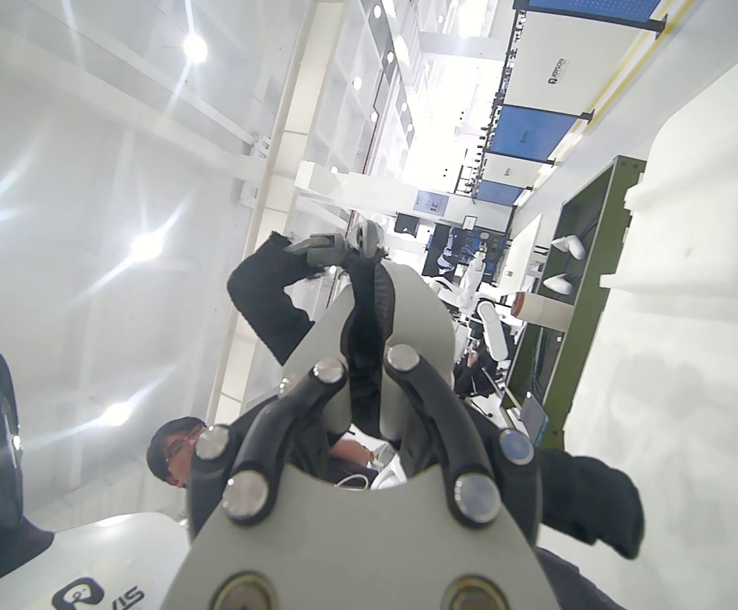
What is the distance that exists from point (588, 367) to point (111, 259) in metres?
4.404

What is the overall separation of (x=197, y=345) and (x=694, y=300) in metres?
5.394

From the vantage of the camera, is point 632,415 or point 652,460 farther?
point 632,415

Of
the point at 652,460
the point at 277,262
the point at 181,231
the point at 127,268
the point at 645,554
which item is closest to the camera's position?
the point at 277,262

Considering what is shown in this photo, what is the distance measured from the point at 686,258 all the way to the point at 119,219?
444.1cm

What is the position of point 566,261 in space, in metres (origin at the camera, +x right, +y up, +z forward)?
(0.615, 0.135, 0.934)

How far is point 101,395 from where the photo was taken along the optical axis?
3.652m

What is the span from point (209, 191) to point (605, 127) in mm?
4781

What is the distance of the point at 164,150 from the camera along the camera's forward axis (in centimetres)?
346.4

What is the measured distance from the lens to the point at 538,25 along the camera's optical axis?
7.765ft

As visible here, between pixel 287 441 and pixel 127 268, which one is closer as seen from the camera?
pixel 287 441

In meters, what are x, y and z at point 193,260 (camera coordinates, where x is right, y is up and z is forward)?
(-2.499, 0.636, 4.244)

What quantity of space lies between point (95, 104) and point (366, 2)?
5.124 m

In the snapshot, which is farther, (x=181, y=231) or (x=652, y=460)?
(x=181, y=231)

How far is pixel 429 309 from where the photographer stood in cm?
10.6

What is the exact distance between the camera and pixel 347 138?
5.907 metres

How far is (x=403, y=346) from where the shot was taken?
92 millimetres

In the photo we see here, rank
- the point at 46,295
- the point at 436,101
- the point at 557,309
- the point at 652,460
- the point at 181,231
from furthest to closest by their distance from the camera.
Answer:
the point at 436,101, the point at 181,231, the point at 46,295, the point at 557,309, the point at 652,460

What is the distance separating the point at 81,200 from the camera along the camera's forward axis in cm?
288.0

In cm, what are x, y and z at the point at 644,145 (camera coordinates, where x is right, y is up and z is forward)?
(195.7, 112.1, 200.2)

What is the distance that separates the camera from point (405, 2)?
18.199 feet

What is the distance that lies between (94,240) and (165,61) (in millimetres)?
2166

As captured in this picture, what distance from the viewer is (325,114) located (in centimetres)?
520.1
